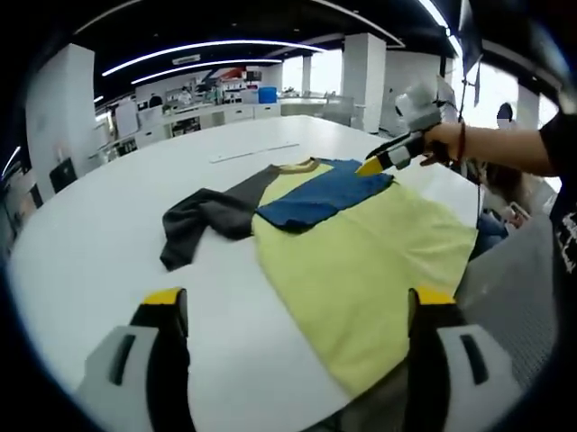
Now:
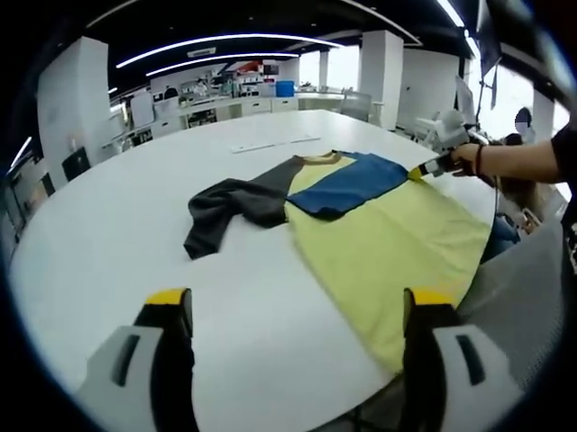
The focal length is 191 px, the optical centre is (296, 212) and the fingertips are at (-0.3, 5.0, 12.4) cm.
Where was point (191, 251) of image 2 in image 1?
[167, 263]
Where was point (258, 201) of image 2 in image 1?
[226, 213]
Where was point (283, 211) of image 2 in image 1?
[250, 225]
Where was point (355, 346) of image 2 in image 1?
[317, 366]
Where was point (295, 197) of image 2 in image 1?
[263, 209]
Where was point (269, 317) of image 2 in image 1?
[238, 329]
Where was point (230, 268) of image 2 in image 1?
[203, 280]
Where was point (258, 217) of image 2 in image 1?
[225, 230]
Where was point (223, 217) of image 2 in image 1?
[195, 229]
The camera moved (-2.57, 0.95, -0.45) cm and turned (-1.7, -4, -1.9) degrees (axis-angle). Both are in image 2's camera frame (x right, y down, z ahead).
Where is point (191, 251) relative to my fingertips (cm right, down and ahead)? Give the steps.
In image 1: (167, 263)
Lens distortion: too large to triangulate
Estimated depth ~ 22.1 cm
Right of the camera ~ -13.8 cm
Down from the camera ~ 5.1 cm
Offset = (right, down, depth) - fingertips = (-13.8, 5.1, 22.1) - (-0.3, 5.0, 12.4) = (-13.5, 0.1, 9.7) cm
Would the fingertips close on that exact spot? no
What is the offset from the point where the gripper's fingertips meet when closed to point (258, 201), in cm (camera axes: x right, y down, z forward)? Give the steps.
In image 1: (226, 213)
Lens distortion: too large to triangulate
Estimated depth ~ 29.3 cm
Right of the camera = (x - centre x) * depth / focal length = (258 - 296) * 29.3 / 191 = -5.8 cm
Down from the camera = (y - centre y) * depth / focal length = (201 - 212) * 29.3 / 191 = -1.7 cm
Offset = (right, down, depth) - fingertips = (-5.8, -1.7, 29.3) - (-0.3, 5.0, 12.4) = (-5.5, -6.7, 16.9) cm
Would the fingertips close on that exact spot? no
